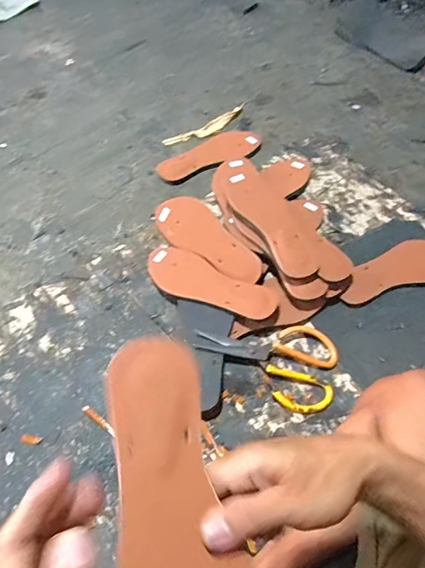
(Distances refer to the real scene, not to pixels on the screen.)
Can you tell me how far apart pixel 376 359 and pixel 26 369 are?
1.793ft

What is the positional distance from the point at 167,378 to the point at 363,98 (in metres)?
0.942

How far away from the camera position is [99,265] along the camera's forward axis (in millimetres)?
757

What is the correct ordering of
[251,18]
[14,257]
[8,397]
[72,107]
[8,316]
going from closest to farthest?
1. [8,397]
2. [8,316]
3. [14,257]
4. [72,107]
5. [251,18]

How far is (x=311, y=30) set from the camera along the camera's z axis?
1.116 m

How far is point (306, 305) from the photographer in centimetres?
68.0

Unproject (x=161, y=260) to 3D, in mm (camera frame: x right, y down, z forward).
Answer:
(-90, -42, 743)

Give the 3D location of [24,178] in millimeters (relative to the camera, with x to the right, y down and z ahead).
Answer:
(-388, -218, 866)

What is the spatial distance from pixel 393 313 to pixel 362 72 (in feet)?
2.146

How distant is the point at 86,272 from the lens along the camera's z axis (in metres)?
0.748

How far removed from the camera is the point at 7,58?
1105mm

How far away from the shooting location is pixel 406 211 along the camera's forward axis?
0.797 meters

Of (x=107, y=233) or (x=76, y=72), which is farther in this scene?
(x=76, y=72)

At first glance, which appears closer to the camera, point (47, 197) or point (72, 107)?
point (47, 197)

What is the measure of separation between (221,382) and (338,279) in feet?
0.856

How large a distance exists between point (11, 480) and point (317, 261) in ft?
1.808

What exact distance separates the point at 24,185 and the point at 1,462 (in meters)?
0.535

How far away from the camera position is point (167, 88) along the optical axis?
101.1cm

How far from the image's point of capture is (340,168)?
34.00 inches

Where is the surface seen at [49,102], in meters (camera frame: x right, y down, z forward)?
(-0.394, -0.438, 1.011)

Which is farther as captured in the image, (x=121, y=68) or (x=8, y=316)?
(x=121, y=68)

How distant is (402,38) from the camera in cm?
102.9

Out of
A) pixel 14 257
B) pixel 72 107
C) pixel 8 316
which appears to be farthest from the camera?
pixel 72 107
